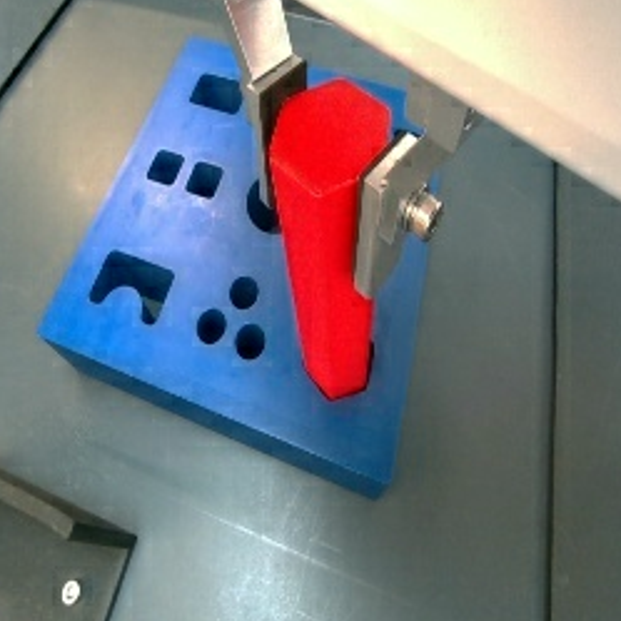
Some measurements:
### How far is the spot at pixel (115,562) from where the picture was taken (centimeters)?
I'd say 24.1 cm.

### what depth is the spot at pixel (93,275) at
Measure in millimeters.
I'd say 257 mm.

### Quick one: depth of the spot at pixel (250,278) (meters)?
Maybe 0.256 m.

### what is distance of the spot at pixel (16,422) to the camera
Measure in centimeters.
Roughly 27.4 cm from the viewpoint.

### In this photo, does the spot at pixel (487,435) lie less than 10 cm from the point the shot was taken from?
No.

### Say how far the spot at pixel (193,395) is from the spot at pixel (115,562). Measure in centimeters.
Best guess: 9.7 cm.

